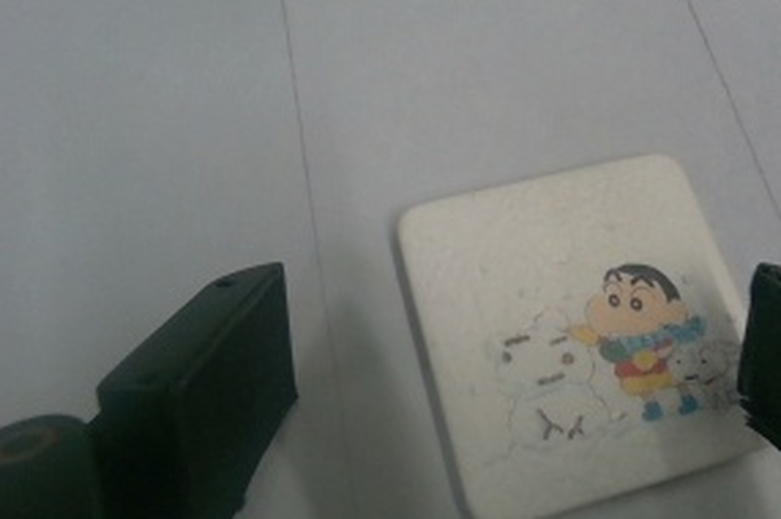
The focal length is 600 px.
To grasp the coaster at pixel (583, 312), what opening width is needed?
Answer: 5.7 cm
